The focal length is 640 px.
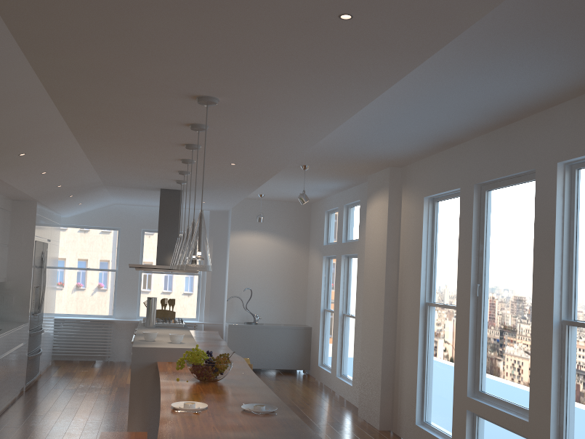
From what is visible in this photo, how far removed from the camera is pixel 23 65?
320 centimetres

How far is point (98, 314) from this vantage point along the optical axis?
10368 mm

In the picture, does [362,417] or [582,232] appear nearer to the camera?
[582,232]

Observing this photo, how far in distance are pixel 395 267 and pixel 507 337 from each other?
2084 mm

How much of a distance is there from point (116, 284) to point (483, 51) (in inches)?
329

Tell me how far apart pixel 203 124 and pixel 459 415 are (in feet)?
9.98

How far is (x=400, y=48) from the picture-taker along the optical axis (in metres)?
2.77

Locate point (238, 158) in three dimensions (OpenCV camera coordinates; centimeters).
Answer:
(-47, -53, 560)

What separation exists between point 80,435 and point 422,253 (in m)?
3.55

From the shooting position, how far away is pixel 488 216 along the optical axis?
5.08 metres

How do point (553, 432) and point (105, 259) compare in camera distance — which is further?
point (105, 259)

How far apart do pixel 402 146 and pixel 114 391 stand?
4689mm

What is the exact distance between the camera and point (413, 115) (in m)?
4.61

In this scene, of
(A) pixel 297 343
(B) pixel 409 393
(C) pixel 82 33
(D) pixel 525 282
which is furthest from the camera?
(A) pixel 297 343

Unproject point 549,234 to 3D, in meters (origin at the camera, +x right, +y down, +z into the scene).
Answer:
(1.64, 0.10, 4.15)

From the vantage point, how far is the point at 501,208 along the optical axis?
4896 millimetres

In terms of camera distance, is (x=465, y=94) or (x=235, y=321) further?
(x=235, y=321)

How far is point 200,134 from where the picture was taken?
15.5ft

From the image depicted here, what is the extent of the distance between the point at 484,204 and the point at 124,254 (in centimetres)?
682

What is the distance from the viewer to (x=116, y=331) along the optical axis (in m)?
10.3

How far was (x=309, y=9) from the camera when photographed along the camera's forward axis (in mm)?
2406

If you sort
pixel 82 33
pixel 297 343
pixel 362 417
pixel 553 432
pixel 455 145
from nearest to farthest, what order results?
1. pixel 82 33
2. pixel 553 432
3. pixel 455 145
4. pixel 362 417
5. pixel 297 343

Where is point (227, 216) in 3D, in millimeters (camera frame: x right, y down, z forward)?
(-1091, -41, 10734)
